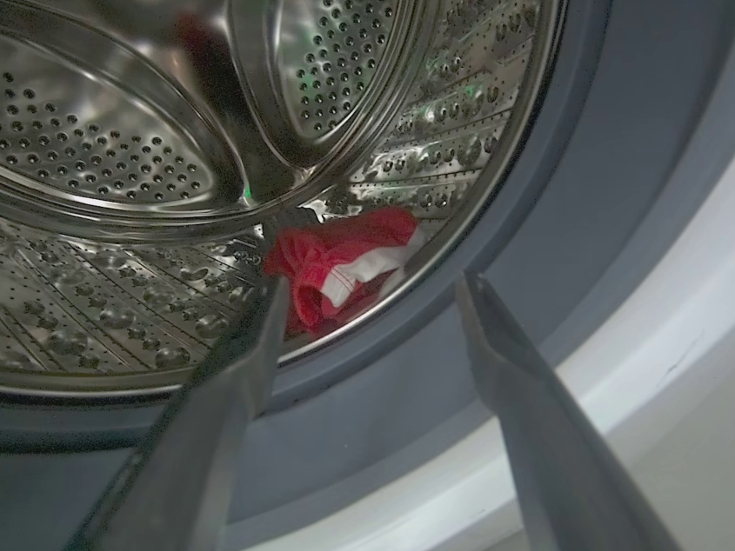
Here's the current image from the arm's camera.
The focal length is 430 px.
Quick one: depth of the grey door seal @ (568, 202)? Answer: Roughly 200 mm from the viewpoint.
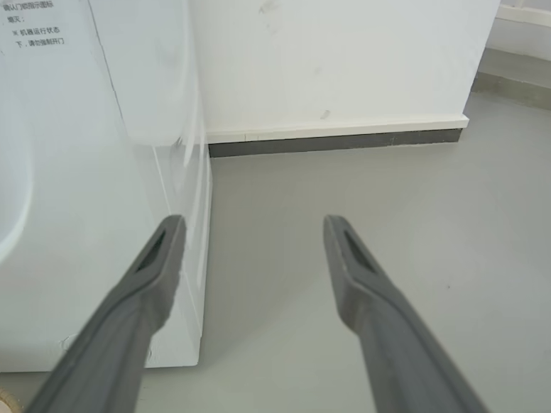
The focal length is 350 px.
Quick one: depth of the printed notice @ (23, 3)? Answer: Roughly 189 mm from the viewpoint.
